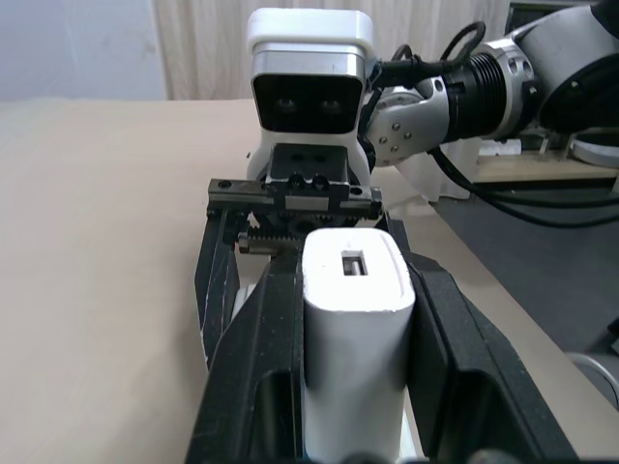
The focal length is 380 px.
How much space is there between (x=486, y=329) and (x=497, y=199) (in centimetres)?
28.0

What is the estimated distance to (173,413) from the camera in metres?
0.154

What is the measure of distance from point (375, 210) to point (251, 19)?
0.089 meters

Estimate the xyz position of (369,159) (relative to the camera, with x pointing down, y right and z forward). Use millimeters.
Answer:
(-41, 34, 217)

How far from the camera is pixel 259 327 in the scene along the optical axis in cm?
6.6

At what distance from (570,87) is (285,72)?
0.658ft

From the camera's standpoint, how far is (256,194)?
160 millimetres

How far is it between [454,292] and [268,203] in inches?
3.98

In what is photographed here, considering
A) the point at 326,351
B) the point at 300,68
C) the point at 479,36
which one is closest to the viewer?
the point at 326,351

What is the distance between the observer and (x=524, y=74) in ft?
0.801

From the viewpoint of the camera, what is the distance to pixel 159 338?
186 millimetres

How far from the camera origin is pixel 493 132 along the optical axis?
270 millimetres

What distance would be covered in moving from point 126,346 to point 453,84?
24.5 centimetres

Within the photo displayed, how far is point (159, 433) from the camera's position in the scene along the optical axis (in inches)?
5.80

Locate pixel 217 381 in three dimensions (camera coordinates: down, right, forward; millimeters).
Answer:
(23, -15, 60)

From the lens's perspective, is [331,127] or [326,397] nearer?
[326,397]

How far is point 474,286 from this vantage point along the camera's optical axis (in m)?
0.233

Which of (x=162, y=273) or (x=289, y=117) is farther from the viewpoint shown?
(x=162, y=273)

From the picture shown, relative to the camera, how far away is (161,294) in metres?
0.213

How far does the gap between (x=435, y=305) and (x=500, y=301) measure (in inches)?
6.89

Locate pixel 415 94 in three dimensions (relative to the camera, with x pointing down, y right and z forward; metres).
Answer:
(-0.089, 0.067, 0.243)

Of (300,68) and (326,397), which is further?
(300,68)

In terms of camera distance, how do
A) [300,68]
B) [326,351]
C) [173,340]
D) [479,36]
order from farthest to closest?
[479,36]
[173,340]
[300,68]
[326,351]
